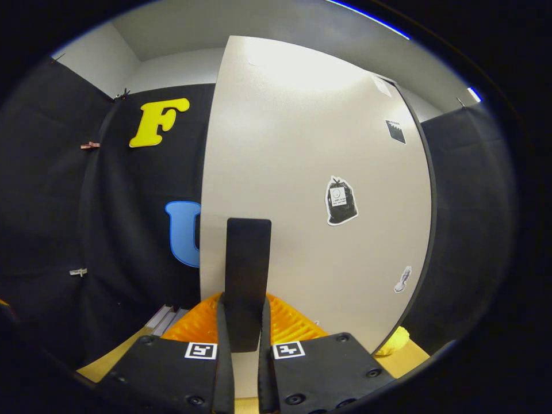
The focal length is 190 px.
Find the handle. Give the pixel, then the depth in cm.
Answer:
(248,282), 12.1 cm

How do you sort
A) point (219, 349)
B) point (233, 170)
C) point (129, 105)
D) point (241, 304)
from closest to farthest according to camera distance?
point (219, 349) → point (241, 304) → point (233, 170) → point (129, 105)

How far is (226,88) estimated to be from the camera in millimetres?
165

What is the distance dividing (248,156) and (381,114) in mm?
212

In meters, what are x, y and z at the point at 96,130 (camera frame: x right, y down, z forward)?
(-0.873, -0.466, 0.514)

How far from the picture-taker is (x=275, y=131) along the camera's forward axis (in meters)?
0.170

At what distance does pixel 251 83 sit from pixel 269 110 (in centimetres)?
5.2

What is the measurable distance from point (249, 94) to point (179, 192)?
24.08 inches

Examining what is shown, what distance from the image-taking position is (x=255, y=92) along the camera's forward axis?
16.9 centimetres

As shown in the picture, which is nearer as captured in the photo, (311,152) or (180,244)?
(311,152)

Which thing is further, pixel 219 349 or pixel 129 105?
pixel 129 105

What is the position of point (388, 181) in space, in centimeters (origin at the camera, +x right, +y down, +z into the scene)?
(14.0, -3.5, 19.5)

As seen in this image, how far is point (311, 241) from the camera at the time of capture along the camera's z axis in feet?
0.566

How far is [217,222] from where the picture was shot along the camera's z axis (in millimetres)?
154

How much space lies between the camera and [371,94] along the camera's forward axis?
20.3cm

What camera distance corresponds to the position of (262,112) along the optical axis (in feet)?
0.554

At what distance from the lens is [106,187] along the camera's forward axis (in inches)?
21.82

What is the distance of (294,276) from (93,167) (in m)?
0.965
